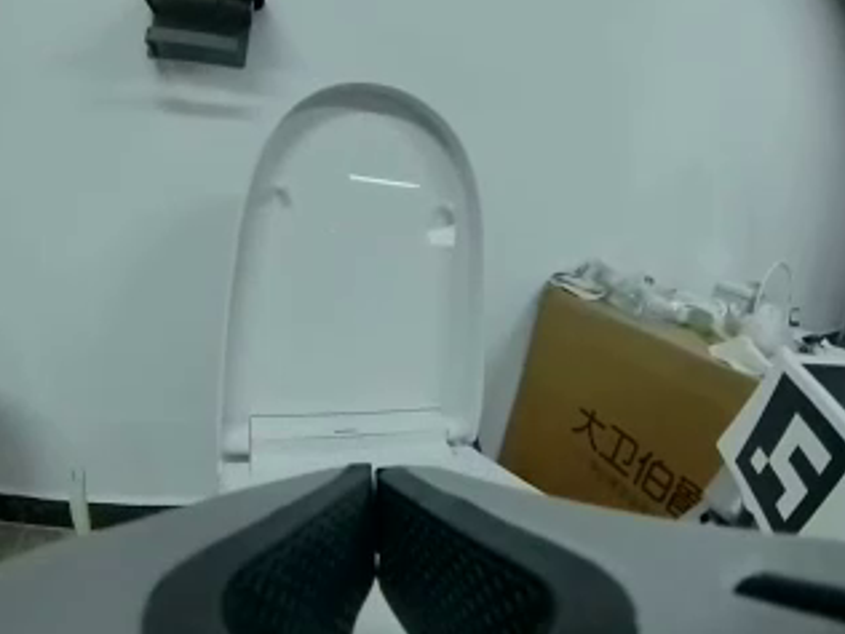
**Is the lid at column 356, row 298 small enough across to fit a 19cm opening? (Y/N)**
N

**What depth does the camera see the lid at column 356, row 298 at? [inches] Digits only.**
23.3

